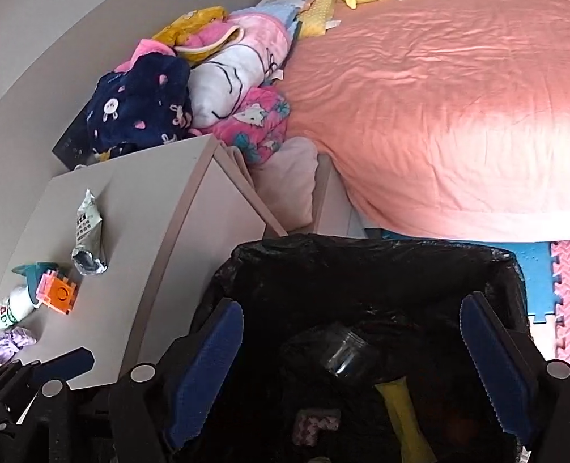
Locate the bed with one point. Answer None if you can't see it.

(521, 85)

Where in the image do you see a black-lined bin, and how far from the camera (in cm)? Answer None if you can't see it.

(368, 260), 34.1 centimeters

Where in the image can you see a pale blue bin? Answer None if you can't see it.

None

Where in the image do you see the bedside table, and how far from the camera (in cm)? Answer None if you can't see it.

(136, 192), 41.6 centimeters

In the actual world, the spot at pixel (547, 135) is how far from the spot at pixel (351, 97), in cm?

47.0

